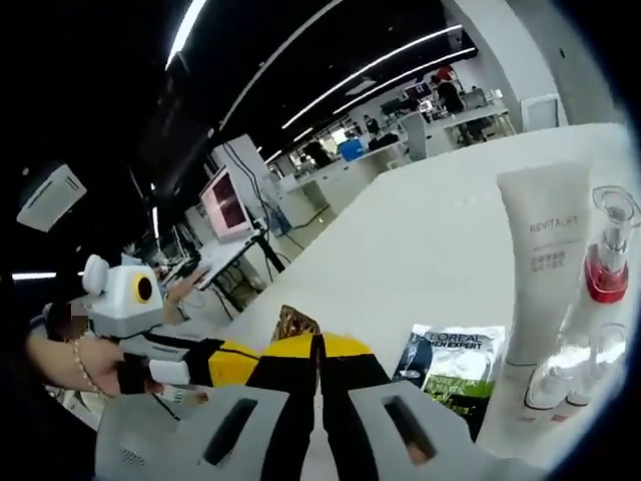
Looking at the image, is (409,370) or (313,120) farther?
(313,120)

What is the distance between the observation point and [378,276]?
376 mm

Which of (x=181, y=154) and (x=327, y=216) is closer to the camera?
(x=181, y=154)

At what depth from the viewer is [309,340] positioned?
0.101m

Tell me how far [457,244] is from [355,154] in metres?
2.603

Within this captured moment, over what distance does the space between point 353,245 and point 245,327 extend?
33.6 cm

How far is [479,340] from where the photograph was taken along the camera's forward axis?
160 millimetres

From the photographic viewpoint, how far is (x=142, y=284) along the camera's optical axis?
0.479 ft

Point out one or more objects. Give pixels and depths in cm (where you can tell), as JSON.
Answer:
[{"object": "matte white tube", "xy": [546, 271]}, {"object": "red collar", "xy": [605, 276]}, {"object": "flat green-and-dark sachet", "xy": [456, 366], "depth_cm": 15.4}]

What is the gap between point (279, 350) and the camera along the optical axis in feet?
0.286

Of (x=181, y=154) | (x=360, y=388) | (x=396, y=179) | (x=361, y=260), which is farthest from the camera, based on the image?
(x=396, y=179)

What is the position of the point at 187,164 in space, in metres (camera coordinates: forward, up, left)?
(0.549, 0.242, 0.411)

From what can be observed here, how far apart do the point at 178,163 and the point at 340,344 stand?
74.4 cm

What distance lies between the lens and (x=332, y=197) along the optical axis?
9.754ft

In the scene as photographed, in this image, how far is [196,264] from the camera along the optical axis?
0.751m

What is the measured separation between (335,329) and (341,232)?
387 millimetres

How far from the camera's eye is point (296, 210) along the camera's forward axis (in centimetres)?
381.2

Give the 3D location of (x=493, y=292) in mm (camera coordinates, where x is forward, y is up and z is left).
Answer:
(197, -65, -224)
